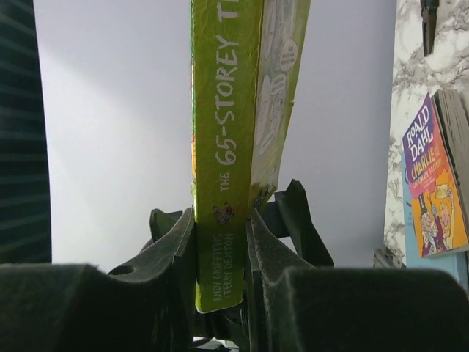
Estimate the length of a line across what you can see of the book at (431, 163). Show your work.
Physical size ≈ 20.1 cm
Edges: (423, 102), (443, 253)
Size in pixels = √((443 - 423)² + (253 - 102)²) = 152 px
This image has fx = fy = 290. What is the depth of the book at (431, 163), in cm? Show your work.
Distance = focal length · physical size / size in pixels = 290 · 20.1 / 152 = 38.3 cm
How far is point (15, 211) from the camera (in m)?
2.246
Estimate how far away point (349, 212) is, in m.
0.693
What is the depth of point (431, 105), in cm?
36.0
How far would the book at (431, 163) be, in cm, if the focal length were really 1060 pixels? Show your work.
Distance = focal length · physical size / size in pixels = 1060 · 20.1 / 152 = 140.2 cm
